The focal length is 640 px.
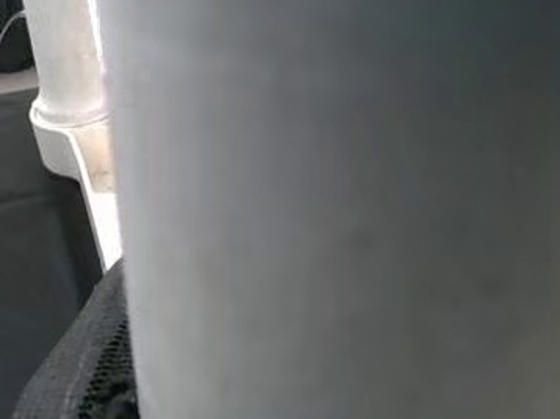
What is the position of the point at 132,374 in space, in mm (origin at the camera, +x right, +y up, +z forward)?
(-15, -17, 66)

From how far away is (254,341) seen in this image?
2.12 inches

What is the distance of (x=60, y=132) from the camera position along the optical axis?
38.0 centimetres

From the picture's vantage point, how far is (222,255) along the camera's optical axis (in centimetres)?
5.1

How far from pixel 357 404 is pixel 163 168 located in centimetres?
2.6

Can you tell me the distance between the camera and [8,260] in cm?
33.5

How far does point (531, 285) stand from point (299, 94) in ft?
0.077

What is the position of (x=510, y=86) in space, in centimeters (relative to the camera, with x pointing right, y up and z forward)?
(1.5, 0.8, 4.2)

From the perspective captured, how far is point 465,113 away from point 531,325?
0.020 meters

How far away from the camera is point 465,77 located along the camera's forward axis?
0.138 feet

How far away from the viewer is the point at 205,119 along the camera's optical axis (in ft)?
0.152

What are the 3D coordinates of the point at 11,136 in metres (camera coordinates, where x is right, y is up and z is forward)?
(-0.186, 0.050, 0.427)

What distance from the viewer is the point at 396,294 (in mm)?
50

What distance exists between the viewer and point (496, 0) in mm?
40

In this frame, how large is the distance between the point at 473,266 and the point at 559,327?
1.0 cm

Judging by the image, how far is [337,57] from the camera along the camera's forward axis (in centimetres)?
4.2

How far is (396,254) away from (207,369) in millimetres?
21
